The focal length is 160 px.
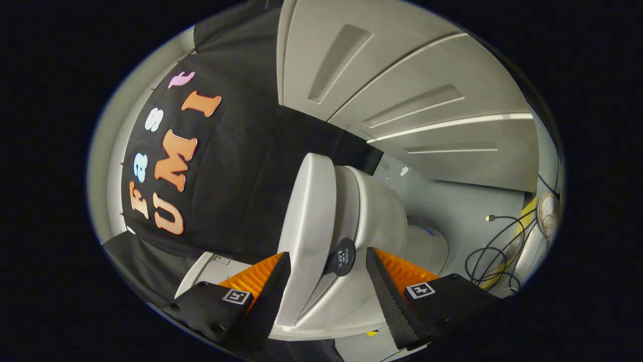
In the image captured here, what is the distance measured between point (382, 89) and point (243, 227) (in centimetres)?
116.0

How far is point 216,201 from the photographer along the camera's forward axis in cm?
89.6

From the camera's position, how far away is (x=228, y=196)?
3.011 ft

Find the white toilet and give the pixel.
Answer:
(387, 216)

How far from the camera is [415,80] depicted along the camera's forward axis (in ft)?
0.400

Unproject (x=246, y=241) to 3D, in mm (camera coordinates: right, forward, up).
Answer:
(-592, 1053, -456)

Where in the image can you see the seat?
[348, 201]

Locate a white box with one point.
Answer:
(211, 266)

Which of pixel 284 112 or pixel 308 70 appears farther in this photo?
pixel 284 112

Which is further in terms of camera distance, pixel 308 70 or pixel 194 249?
pixel 194 249

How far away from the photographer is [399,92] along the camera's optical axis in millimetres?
160

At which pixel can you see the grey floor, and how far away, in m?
[452, 201], 0.339 m

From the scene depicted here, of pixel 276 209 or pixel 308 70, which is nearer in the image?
pixel 308 70

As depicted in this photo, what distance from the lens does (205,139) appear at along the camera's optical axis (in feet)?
2.486

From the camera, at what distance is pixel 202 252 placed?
3.129 ft

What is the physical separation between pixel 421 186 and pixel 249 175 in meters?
0.901

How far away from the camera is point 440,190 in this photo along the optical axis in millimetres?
388

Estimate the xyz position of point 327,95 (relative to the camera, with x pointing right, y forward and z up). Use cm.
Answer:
(0.0, 24.7, 18.6)

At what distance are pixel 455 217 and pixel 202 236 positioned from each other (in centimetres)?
144.3

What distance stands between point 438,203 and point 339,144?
0.761 metres

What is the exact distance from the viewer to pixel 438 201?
15.21 inches
